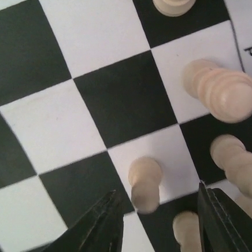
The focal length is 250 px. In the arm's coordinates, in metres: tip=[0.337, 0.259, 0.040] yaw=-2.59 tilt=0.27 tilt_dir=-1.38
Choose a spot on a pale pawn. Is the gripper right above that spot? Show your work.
Pale pawn: pixel (145, 185)
Going straight down, the gripper lands at: (163, 186)
Gap right in the image ≈ -0.007 m
Gap up in the image ≈ 0.003 m
Image right, in the arm's axes = (cos(yaw), sin(yaw)) = (cos(-2.59), sin(-2.59)) = (-0.852, -0.524)
Image up, in the arm's axes = (-sin(yaw), cos(yaw)) = (0.524, -0.852)
Move = gap right × image right + gap up × image up = -0.007 × (-0.852, -0.524) + 0.003 × (0.524, -0.852) = (0.008, 0.001) m
New position = tip + move = (0.337, 0.259) + (0.008, 0.001) = (0.345, 0.260) m
Distance to move = √(0.008² + 0.001²) = 0.008 m
Lined up (within 0.02 m)? 0.008 < 0.02, so yes
